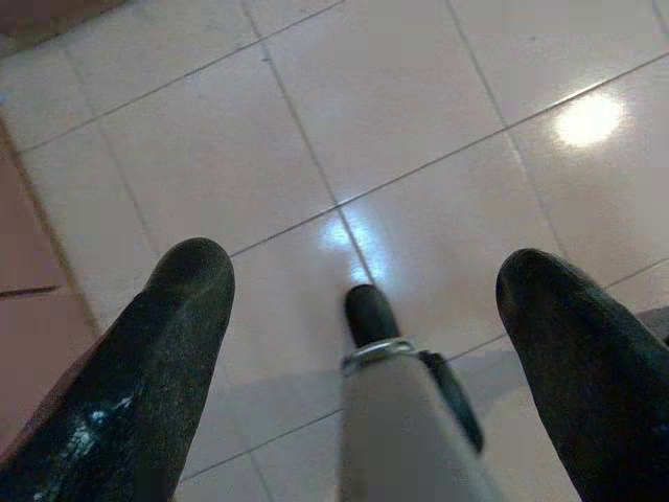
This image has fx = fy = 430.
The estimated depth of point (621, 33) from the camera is 64.5 cm.
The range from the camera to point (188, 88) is 66.1 cm.
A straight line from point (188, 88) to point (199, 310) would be 67.3 cm long.
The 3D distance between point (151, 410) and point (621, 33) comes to 83.2 cm.
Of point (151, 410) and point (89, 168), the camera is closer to point (151, 410).
